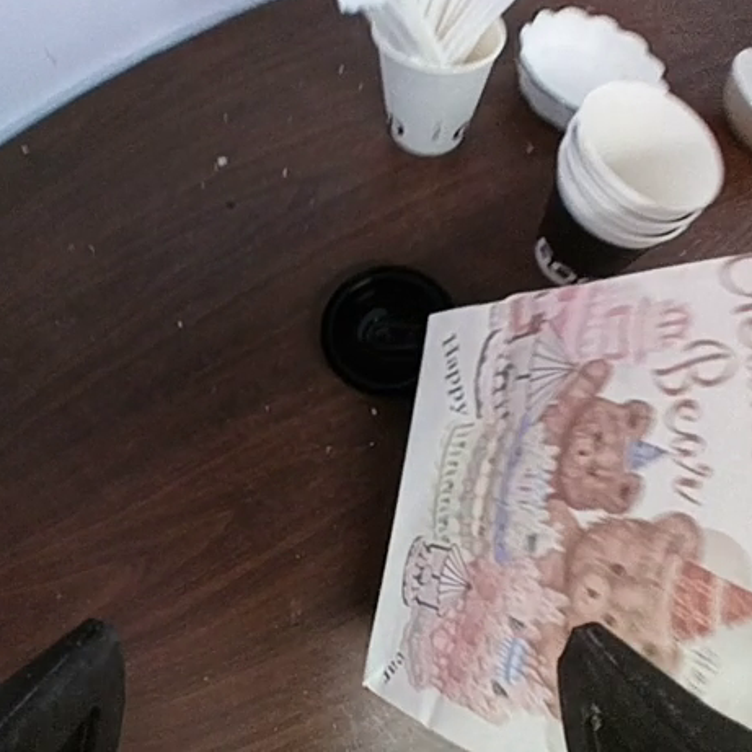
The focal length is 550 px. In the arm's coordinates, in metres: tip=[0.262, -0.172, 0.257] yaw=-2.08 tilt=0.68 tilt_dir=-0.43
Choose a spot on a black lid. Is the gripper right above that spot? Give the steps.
Black lid: at (376, 318)
Spot straight below the gripper: (367, 561)
Offset right in the picture ≈ 0.006 m
Offset up in the picture ≈ 0.159 m
Picture right, in the arm's axes = (cos(yaw), sin(yaw)) = (cos(-2.08), sin(-2.08)) = (-0.487, -0.873)
Picture up, in the arm's axes = (-sin(yaw), cos(yaw)) = (0.873, -0.487)
Move = offset right × picture right + offset up × picture up = 0.006 × (-0.487, -0.873) + 0.159 × (0.873, -0.487) = (0.136, -0.083) m
Target = tip + move = (0.262, -0.172) + (0.136, -0.083) = (0.398, -0.255) m
Length of the move = √(0.136² + (-0.083)²) = 0.159 m
Lined up (within 0.02 m)? 0.159 ≥ 0.02, so no
